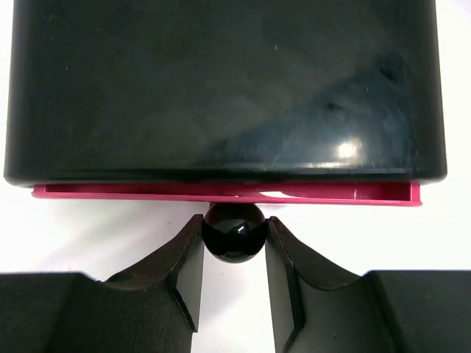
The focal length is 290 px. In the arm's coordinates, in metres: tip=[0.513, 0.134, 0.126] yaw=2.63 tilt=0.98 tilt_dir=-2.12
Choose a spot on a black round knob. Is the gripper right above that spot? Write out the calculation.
Black round knob: pixel (234, 229)
Where the gripper would land: (235, 222)
Error right in the image ≈ -0.001 m
Error up in the image ≈ -0.003 m
Image right, in the arm's axes = (cos(yaw), sin(yaw)) = (cos(2.63), sin(2.63)) = (-0.872, 0.490)
Image up, in the arm's axes = (-sin(yaw), cos(yaw)) = (-0.490, -0.872)
Move = error right × image right + error up × image up = -0.001 × (-0.872, 0.490) + (-0.003) × (-0.490, -0.872) = (0.002, 0.002) m
New position = tip + move = (0.513, 0.134) + (0.002, 0.002) = (0.515, 0.136) m
Length of the move = √(0.002² + 0.002²) = 0.003 m
Lined up (within 0.02 m)? 0.003 < 0.02, so yes
